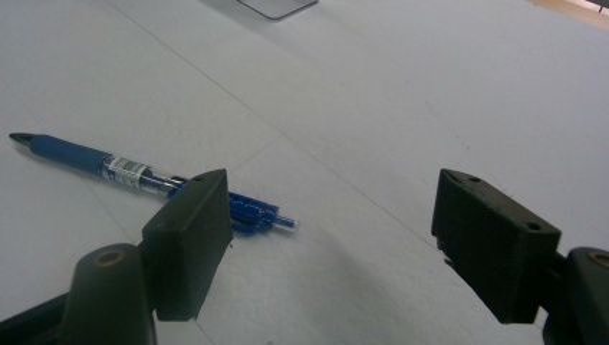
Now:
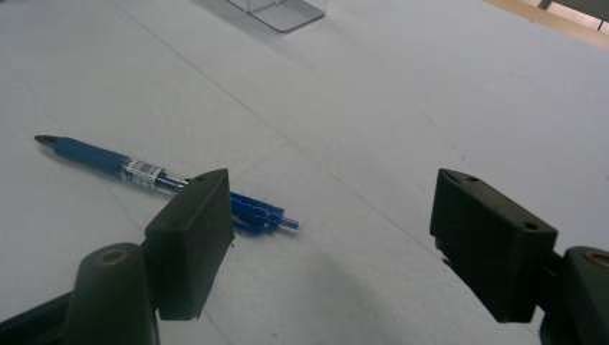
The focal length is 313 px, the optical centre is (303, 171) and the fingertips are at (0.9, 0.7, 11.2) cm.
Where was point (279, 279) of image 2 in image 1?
[274, 282]
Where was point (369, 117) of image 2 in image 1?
[368, 107]
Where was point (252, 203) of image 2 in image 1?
[244, 201]
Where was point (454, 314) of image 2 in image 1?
[462, 315]
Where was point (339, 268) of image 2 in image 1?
[339, 268]
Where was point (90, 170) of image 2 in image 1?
[71, 168]
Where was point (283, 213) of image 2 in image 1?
[278, 211]
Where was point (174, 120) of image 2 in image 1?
[160, 114]
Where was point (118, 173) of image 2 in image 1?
[100, 171]
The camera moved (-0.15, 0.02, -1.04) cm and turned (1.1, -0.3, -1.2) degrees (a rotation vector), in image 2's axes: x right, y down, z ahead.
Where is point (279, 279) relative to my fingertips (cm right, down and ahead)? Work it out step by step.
Match in image 1: (274, 282)
Lens distortion: small
With the camera's turn undone = (274, 282) rotated by (-1.1, 0.3, 1.2) degrees = (273, 288)
Parallax in y = 288 - 279 = 9 px, too small to triangulate
Depth by eye ≈ 14.1 cm
Right of the camera = (x - centre x) * depth / focal length = (279 - 303) * 14.1 / 313 = -1.1 cm
Down from the camera = (y - centre y) * depth / focal length = (279 - 171) * 14.1 / 313 = 4.9 cm
Offset = (right, down, depth) - fingertips = (-1.1, 4.9, 14.1) - (0.9, 0.7, 11.2) = (-2.0, 4.2, 2.9) cm
Between the fingers? no
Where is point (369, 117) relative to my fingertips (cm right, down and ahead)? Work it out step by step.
Match in image 1: (368, 107)
Lens distortion: small
With the camera's turn undone = (368, 107) rotated by (-1.1, 0.3, 1.2) degrees = (371, 115)
Parallax in x = 371 - 369 = 2 px, too small to triangulate
Depth by eye ≈ 21.0 cm
Right of the camera = (x - centre x) * depth / focal length = (369 - 303) * 21.0 / 313 = 4.4 cm
Down from the camera = (y - centre y) * depth / focal length = (117 - 171) * 21.0 / 313 = -3.6 cm
Offset = (right, down, depth) - fingertips = (4.4, -3.6, 21.0) - (0.9, 0.7, 11.2) = (3.5, -4.3, 9.8) cm
Between the fingers? no
